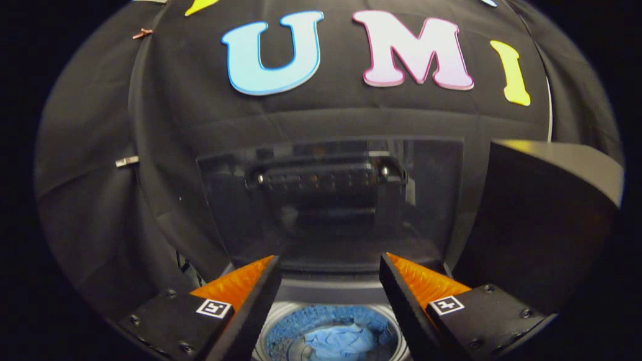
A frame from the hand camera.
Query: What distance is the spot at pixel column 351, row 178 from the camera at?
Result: about 22.7 centimetres
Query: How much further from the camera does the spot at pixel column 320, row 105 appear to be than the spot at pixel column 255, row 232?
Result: about 22.5 centimetres
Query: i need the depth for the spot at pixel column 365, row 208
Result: about 24.4 centimetres
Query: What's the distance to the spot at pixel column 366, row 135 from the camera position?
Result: about 51.9 centimetres
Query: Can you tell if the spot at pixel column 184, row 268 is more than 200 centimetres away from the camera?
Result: no
